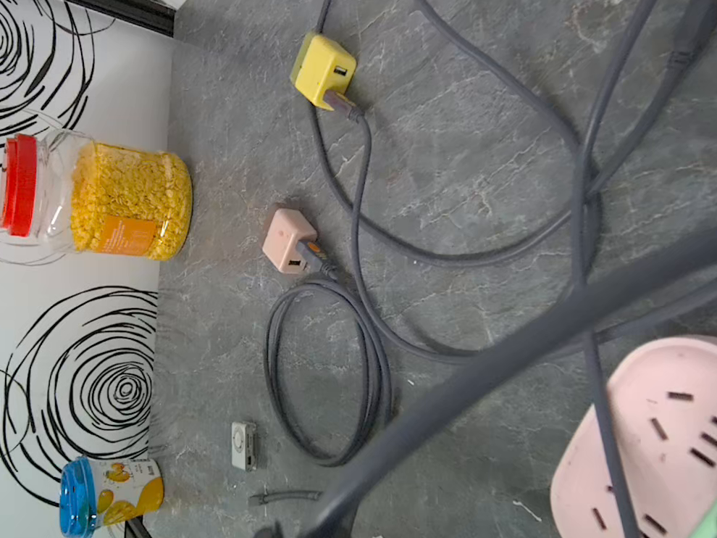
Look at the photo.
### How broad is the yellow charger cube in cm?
4.7 centimeters

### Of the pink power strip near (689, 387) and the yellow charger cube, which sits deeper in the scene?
the yellow charger cube

